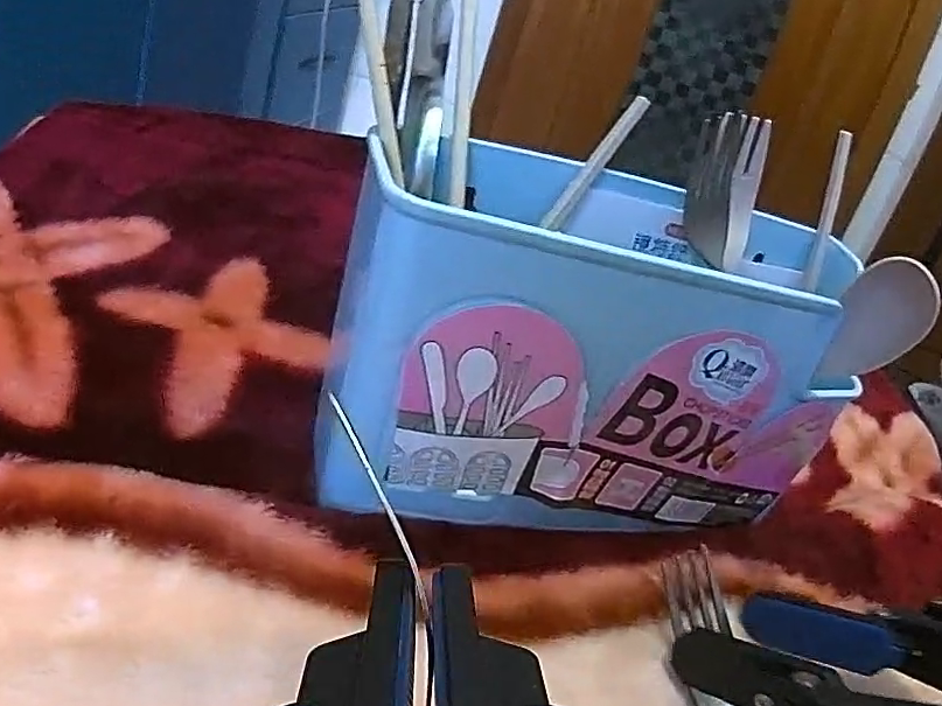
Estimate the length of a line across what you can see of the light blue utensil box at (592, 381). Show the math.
Actual size ~ 12.3 cm
Edge pixels: (566, 529), (630, 175)
Apparent size = sqrt((630 - 566)**2 + (529 - 175)**2) = 360 px
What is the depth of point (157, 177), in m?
0.36
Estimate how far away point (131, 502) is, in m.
0.20
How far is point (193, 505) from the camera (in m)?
0.21
